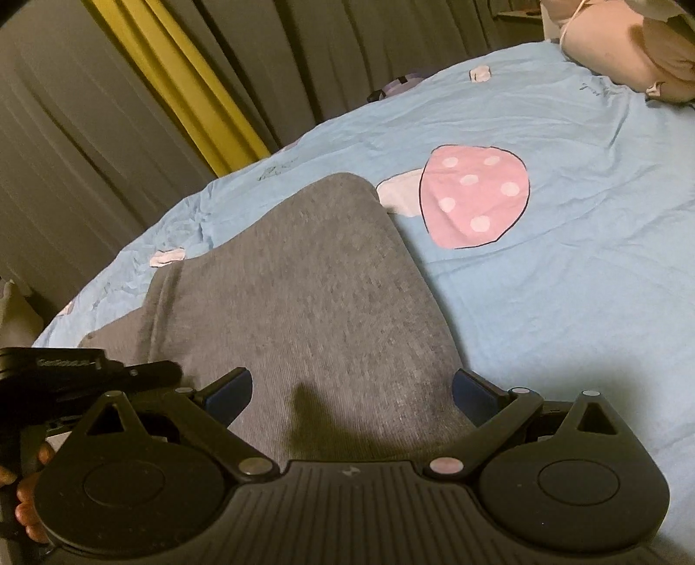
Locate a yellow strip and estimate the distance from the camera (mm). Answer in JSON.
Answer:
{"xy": [187, 83], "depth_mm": 836}

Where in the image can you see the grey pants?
[304, 296]

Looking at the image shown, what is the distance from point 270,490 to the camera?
0.050m

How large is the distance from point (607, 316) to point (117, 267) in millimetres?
716

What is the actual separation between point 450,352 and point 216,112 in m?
1.155

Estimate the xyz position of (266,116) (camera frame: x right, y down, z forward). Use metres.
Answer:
(-0.322, -0.680, 1.070)

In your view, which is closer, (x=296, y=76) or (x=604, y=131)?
(x=604, y=131)

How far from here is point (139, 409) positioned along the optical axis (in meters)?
0.074

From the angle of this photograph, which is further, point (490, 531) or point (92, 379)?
point (92, 379)

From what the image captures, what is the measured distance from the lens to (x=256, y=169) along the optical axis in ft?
1.657

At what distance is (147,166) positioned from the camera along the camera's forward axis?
1.024 m

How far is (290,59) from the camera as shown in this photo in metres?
0.929

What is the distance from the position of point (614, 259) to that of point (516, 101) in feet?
0.860

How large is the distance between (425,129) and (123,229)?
137.3 cm

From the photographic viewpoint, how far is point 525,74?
13.74 inches

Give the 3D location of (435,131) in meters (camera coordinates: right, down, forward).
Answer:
(0.100, -0.195, 0.342)

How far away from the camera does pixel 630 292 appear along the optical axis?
152mm

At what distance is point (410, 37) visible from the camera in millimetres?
925

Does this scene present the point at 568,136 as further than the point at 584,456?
Yes
